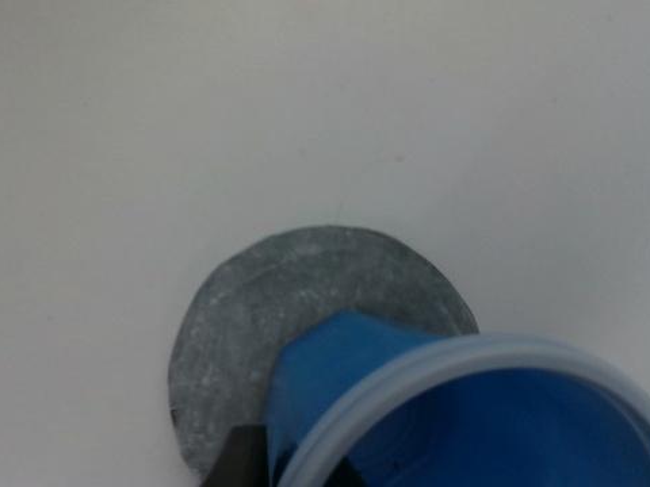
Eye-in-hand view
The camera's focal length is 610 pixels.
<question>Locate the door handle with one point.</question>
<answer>I don't see any door handle in this image.</answer>
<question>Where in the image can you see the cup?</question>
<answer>(458,405)</answer>
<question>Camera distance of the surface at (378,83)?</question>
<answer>170 mm</answer>
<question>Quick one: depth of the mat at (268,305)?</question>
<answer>171 mm</answer>
